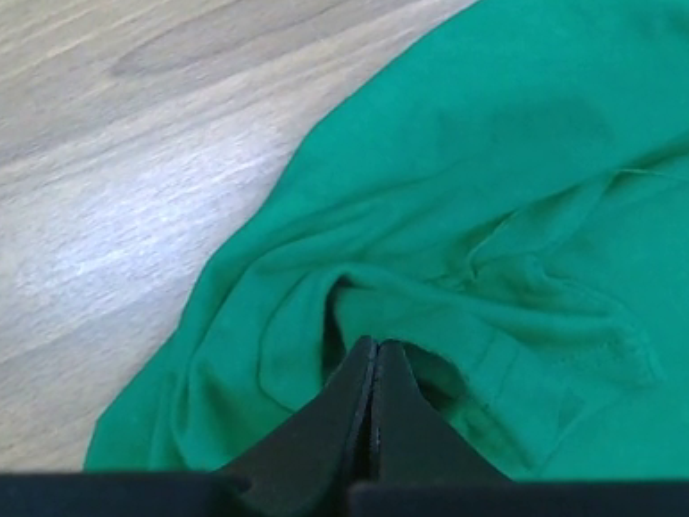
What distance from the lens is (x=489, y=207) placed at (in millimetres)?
211

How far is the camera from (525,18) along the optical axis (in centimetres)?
20.9

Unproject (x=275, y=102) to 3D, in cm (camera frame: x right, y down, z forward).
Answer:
(-2.1, -5.0, 22.5)

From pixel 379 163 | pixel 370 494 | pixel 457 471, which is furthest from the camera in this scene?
pixel 379 163

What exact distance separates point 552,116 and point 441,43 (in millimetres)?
40

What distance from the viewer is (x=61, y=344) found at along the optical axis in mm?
233

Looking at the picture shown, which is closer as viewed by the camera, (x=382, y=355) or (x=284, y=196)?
(x=382, y=355)

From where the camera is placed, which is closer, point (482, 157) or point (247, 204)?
point (482, 157)

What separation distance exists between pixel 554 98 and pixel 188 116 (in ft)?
0.37

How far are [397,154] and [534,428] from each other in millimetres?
101

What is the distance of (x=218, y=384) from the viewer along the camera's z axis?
0.657 feet

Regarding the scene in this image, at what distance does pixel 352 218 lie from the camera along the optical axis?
0.21m

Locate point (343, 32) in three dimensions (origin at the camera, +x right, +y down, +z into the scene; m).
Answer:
(0.000, -0.071, 0.223)

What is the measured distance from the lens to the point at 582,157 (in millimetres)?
205

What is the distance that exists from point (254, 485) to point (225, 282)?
5.59 inches

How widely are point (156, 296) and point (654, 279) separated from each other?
16.5 centimetres

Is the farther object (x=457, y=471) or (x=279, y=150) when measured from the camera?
(x=279, y=150)

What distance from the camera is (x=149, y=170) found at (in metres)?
0.23

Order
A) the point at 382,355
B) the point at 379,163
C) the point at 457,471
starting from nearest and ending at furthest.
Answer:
the point at 457,471 < the point at 382,355 < the point at 379,163

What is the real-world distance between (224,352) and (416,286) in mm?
61

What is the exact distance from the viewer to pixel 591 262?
0.743 feet

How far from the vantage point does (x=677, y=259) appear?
0.23m

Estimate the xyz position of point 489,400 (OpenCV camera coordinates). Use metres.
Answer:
(0.047, 0.045, 0.221)
